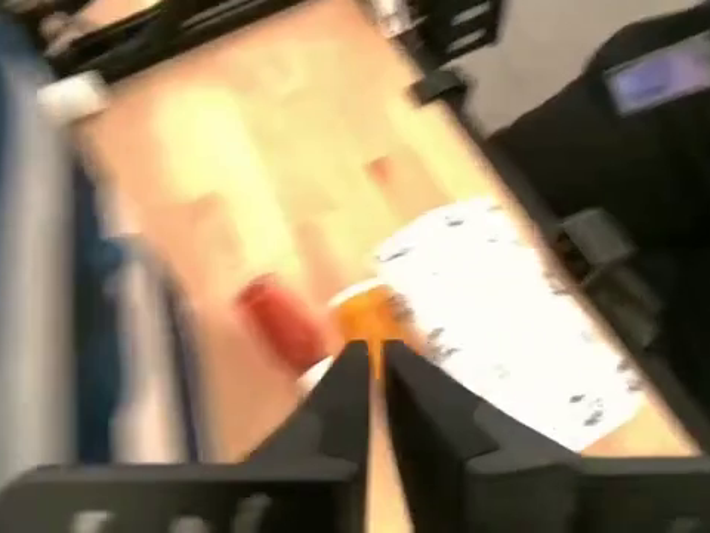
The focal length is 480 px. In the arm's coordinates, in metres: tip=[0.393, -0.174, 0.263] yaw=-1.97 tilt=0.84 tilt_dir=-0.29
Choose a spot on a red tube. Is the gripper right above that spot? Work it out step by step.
Red tube: pixel (278, 314)
Where the gripper would land: (384, 468)
Error right in the picture ≈ -0.073 m
Error up in the picture ≈ 0.105 m
Picture right, in the arm's axes = (cos(yaw), sin(yaw)) = (cos(-1.97), sin(-1.97)) = (-0.389, -0.921)
Picture up, in the arm's axes = (-sin(yaw), cos(yaw)) = (0.921, -0.389)
Move = error right · picture right + error up · picture up = -0.073 · (-0.389, -0.921) + 0.105 · (0.921, -0.389) = (0.125, 0.026) m
Target = tip + move = (0.393, -0.174) + (0.125, 0.026) = (0.518, -0.148) m
Distance to move = √(0.125² + 0.026²) = 0.128 m
Lined up (within 0.02 m)? 0.128 ≥ 0.02, so no
